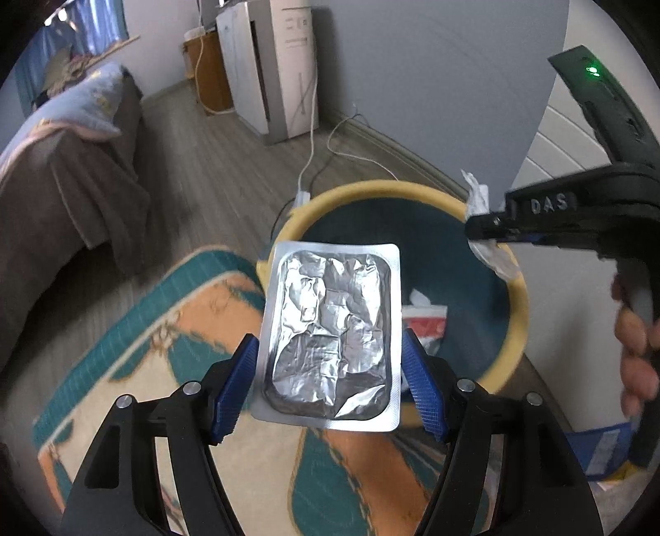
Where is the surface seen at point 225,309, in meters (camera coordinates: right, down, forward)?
(-0.102, 0.036, 0.233)

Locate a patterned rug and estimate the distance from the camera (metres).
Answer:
(198,313), 0.230 metres

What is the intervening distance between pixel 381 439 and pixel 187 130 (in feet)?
4.81

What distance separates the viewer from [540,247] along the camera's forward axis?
0.960 ft

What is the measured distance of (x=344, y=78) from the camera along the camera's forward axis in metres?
0.68

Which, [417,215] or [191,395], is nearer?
[191,395]

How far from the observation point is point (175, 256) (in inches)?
22.69

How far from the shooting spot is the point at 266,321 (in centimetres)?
11.6

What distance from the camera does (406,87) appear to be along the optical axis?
0.52 metres

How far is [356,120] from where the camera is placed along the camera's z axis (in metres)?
0.77

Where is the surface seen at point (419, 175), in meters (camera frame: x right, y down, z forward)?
(0.257, -0.278, 0.663)

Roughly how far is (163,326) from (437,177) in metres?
0.68

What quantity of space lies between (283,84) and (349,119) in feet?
0.88

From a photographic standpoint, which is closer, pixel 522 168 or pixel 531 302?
pixel 522 168

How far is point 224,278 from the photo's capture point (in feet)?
0.83

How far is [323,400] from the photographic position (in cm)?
10.1

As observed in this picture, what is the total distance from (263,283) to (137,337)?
0.16 m

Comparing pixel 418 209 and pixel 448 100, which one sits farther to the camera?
pixel 448 100
